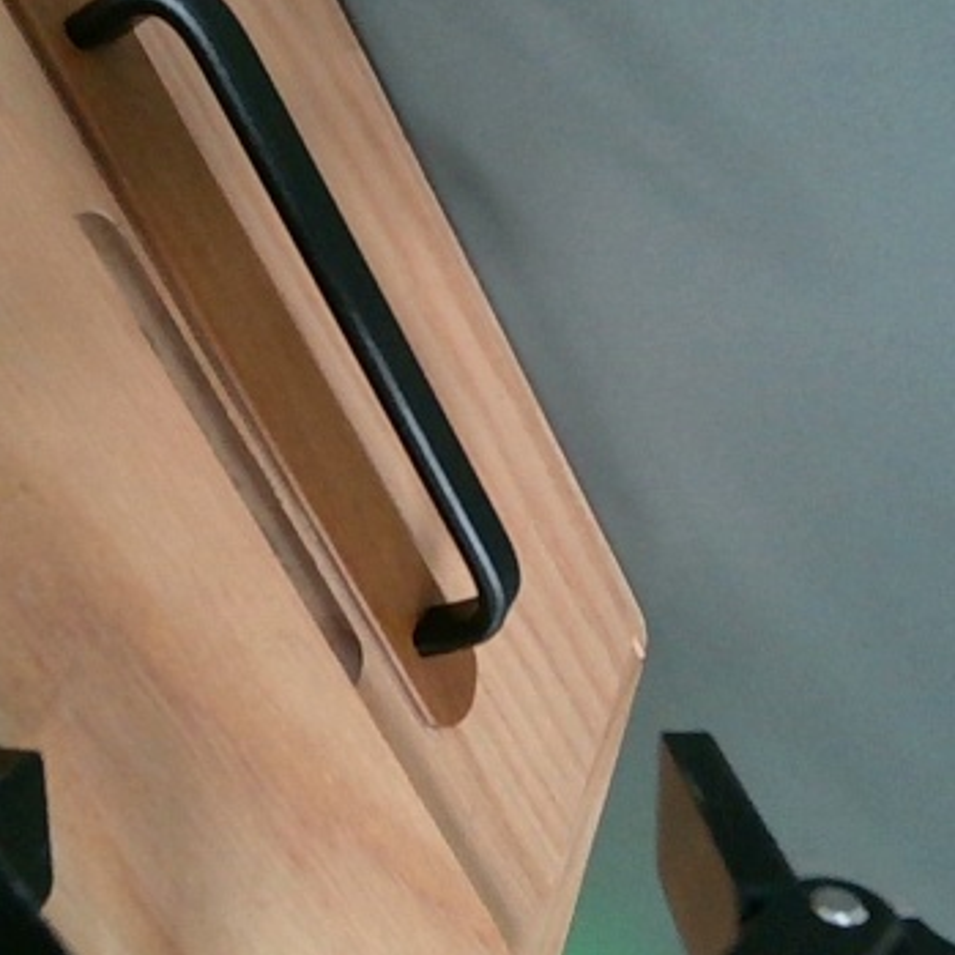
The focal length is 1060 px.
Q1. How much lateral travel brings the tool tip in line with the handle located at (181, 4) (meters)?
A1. Left by 0.034 m

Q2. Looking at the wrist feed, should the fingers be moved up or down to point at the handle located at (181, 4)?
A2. Up

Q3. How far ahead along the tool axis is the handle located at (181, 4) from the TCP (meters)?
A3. About 0.067 m

